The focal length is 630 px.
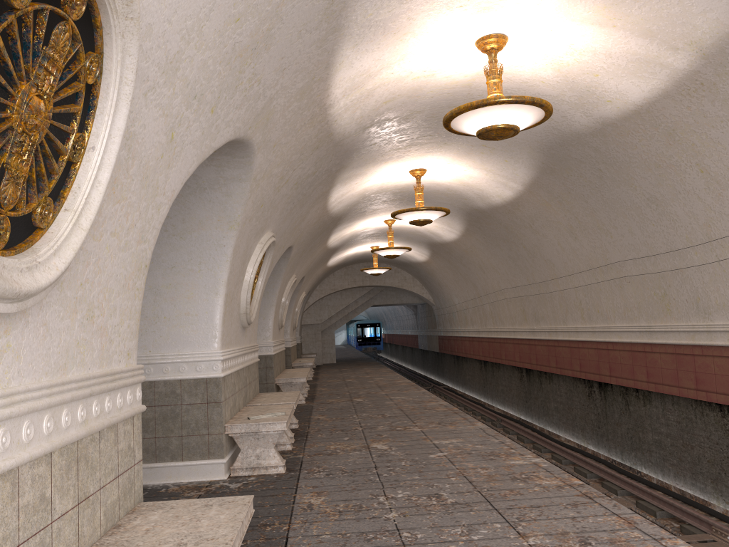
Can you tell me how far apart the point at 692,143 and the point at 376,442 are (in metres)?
4.78

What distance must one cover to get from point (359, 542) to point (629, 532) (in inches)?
67.6

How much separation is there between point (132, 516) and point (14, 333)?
1427 millimetres

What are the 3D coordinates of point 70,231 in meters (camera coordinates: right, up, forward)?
(-1.06, 0.15, 2.29)

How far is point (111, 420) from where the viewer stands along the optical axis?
295 cm

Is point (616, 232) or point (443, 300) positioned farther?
point (443, 300)

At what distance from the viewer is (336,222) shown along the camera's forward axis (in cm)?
1316

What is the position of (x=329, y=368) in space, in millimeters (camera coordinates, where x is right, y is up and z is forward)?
(-1299, -3505, 23280)

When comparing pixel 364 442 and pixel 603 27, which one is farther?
pixel 364 442

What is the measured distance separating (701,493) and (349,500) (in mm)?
5357

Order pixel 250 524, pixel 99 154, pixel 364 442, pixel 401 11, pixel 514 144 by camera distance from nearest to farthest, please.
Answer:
pixel 99 154
pixel 250 524
pixel 401 11
pixel 364 442
pixel 514 144

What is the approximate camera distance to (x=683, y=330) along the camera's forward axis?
8.01 meters

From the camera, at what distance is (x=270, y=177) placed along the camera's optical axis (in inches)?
244

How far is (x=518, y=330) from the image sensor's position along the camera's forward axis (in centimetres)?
1486

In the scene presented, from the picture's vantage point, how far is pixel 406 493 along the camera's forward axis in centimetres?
519

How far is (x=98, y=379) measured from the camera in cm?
283

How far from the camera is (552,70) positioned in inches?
256

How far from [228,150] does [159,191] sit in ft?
5.60

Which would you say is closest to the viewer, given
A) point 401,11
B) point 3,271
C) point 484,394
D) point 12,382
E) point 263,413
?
point 3,271

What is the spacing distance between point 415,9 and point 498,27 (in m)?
1.08

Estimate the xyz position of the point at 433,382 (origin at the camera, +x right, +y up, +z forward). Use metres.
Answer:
(2.87, -4.53, 26.14)

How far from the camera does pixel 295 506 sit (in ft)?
16.4

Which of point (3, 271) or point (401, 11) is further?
point (401, 11)
